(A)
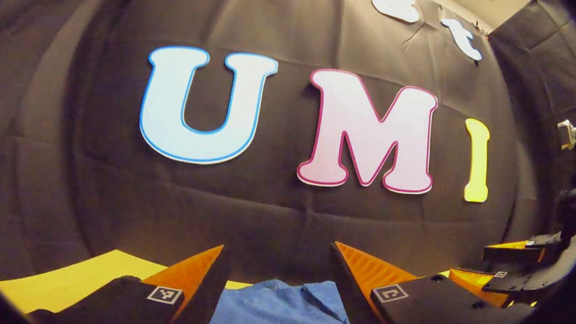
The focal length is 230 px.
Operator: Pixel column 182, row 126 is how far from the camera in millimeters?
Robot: 472 mm.
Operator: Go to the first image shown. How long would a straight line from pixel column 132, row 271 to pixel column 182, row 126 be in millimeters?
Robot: 441 mm.
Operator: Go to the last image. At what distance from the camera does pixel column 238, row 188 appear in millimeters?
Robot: 491 mm.
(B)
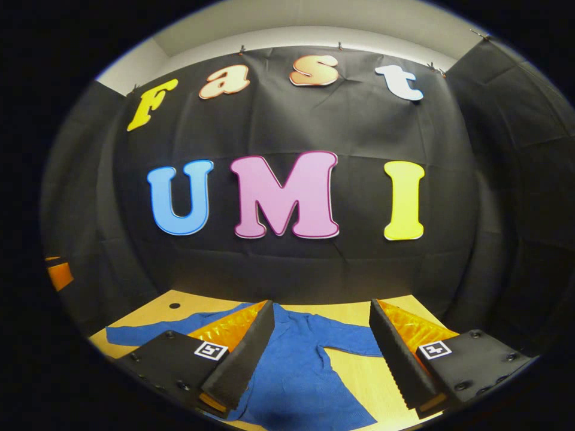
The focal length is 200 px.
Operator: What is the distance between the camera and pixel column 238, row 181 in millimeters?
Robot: 609 mm.
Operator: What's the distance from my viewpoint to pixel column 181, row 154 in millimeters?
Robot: 630 mm.
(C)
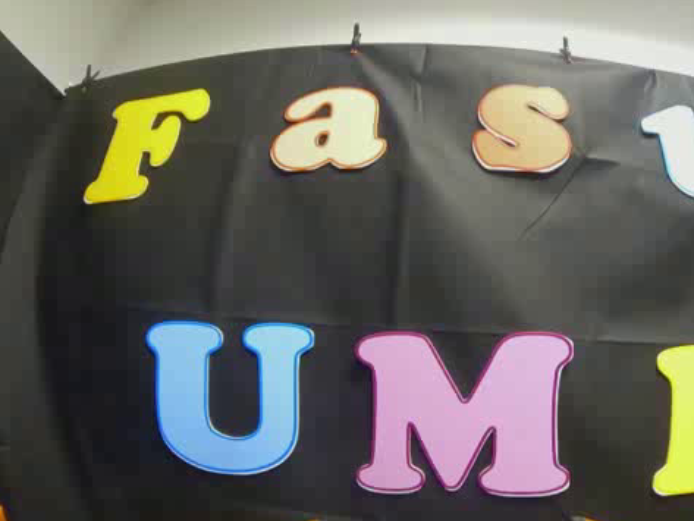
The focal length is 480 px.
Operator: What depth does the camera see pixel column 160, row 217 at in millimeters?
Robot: 924 mm.
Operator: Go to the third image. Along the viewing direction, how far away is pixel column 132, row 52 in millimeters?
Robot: 1112 mm.
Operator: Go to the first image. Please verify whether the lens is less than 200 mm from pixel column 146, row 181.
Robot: No.
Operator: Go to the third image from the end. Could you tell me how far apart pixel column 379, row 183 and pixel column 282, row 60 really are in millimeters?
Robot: 416 mm.
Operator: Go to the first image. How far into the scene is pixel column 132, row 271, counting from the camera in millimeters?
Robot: 397 mm.
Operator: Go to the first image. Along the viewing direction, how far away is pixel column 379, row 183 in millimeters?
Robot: 508 mm.
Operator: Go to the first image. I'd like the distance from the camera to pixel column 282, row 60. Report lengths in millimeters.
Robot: 507 mm.
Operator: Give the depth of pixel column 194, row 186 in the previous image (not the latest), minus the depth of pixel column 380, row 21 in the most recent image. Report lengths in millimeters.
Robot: -518 mm.
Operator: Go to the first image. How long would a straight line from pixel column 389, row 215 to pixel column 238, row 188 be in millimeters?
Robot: 376 mm.
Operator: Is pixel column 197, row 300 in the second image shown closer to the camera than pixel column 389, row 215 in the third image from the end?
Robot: No.
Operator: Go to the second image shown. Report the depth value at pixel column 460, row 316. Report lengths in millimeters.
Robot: 500 mm.
